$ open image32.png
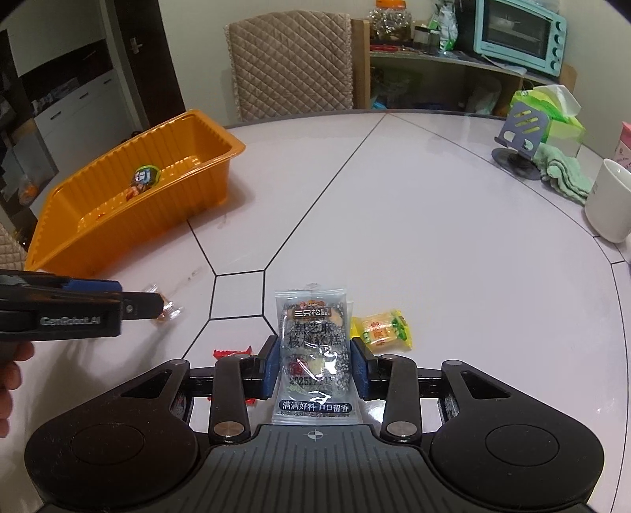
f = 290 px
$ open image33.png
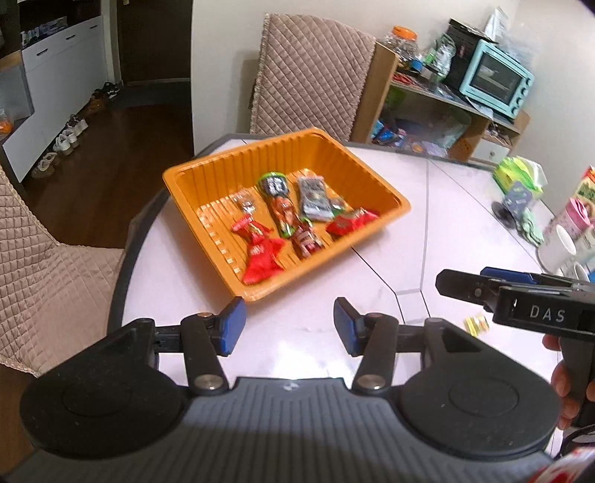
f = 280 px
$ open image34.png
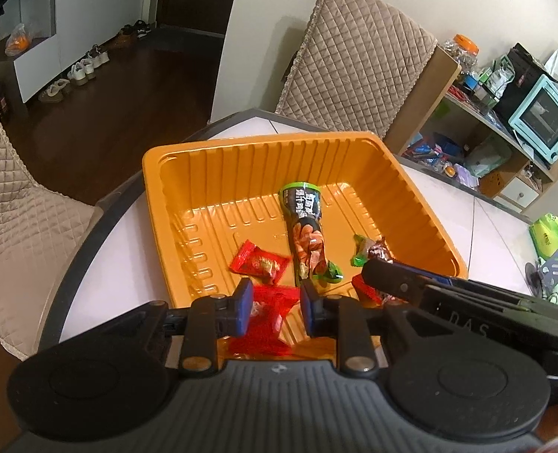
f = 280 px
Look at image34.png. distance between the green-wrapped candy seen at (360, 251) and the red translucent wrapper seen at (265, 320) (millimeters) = 136
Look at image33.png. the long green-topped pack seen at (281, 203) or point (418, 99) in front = long green-topped pack seen at (281, 203)
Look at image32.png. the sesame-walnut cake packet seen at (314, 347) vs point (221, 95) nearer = sesame-walnut cake packet seen at (314, 347)
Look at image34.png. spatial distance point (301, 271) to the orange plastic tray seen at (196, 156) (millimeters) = 141
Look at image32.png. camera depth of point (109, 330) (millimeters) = 128
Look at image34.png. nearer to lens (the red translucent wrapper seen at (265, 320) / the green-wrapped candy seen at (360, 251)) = red translucent wrapper
